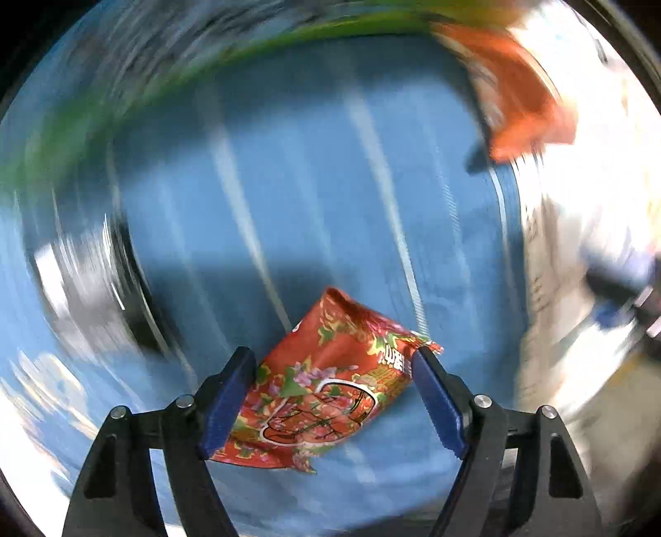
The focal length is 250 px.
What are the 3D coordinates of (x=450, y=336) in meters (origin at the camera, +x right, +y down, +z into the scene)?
(0.061, 0.029, 0.119)

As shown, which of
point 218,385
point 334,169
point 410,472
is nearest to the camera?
point 218,385

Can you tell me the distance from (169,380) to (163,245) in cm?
7.9

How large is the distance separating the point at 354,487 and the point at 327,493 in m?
0.023

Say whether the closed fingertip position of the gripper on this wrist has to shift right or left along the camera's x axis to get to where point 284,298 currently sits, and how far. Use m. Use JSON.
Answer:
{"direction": "left", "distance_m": 0.020}

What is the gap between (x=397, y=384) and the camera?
0.108m

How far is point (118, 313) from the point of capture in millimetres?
108

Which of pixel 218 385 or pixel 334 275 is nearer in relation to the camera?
pixel 218 385

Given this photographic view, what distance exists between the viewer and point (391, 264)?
0.109 metres

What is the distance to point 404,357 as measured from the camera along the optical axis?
107mm

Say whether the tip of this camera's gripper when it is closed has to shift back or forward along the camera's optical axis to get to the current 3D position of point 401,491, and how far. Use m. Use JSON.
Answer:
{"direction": "forward", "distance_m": 0.028}

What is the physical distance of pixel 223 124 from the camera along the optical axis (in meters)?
0.091

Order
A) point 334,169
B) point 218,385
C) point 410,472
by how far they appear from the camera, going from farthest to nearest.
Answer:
point 410,472, point 334,169, point 218,385

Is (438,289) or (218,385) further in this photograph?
(438,289)

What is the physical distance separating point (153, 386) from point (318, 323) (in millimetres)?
118

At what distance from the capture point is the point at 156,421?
5.8 cm

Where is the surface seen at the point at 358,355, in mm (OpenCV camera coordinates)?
(11, 31, 102)

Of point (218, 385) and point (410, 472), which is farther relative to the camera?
point (410, 472)

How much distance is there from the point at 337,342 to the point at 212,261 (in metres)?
0.065

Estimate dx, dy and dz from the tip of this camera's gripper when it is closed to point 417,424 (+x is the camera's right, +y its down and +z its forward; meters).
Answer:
(0.054, 0.056, 0.004)

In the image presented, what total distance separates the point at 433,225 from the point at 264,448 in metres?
0.138

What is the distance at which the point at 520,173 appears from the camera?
0.328 feet

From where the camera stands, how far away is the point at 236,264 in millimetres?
105

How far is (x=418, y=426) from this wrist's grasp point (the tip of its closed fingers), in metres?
0.080

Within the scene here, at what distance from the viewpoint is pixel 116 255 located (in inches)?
3.95

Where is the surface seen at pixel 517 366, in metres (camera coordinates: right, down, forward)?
(0.126, 0.058, 0.131)

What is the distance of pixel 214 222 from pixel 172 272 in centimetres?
3.3
